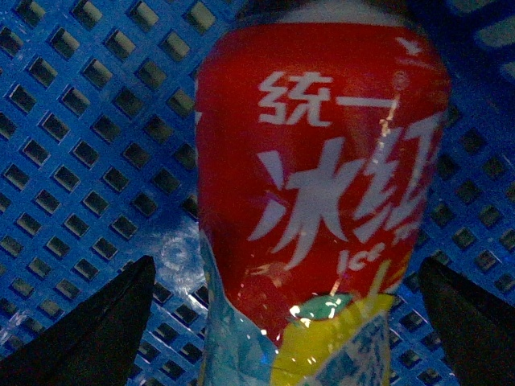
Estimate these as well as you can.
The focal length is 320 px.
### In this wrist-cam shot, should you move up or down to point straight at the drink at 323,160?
Up.

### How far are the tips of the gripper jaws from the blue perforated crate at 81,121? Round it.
0.09 meters from the fingertips.

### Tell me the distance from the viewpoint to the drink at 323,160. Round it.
The drink at 323,160 sits about 0.06 meters away.

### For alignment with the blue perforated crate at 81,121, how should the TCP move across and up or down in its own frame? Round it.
It's 0.07 meters left and 0.04 meters up in the gripper's frame.

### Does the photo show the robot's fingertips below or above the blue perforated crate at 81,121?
In the photo, the robot's fingertips are below the blue perforated crate at 81,121.

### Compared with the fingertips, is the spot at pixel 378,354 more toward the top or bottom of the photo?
The spot at pixel 378,354 is nearer the bottom of the photo than the fingertips.

